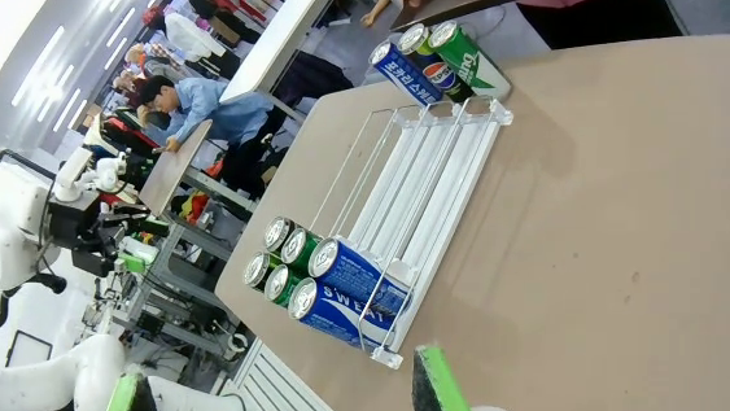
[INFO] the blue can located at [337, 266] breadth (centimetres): 4.8
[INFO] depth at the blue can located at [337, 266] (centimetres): 53.2
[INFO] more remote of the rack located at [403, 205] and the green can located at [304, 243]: rack
